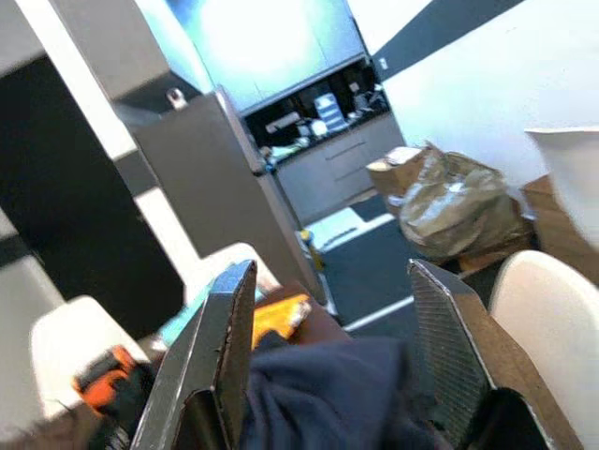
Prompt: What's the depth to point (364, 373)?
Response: Approximately 315 mm

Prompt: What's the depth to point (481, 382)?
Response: Approximately 70 mm

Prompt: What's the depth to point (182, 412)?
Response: Approximately 64 mm

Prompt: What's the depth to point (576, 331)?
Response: Approximately 377 mm

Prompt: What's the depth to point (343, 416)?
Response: Approximately 279 mm

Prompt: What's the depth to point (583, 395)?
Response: Approximately 375 mm

